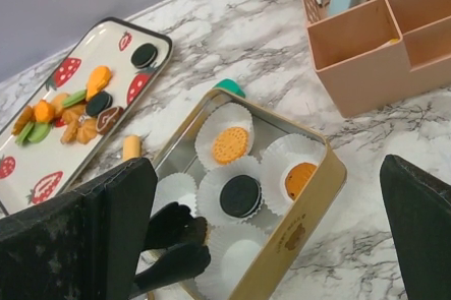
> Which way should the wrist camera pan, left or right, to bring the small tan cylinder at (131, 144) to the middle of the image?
left
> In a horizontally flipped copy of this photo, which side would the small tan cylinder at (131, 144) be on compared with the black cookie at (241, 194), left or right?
right
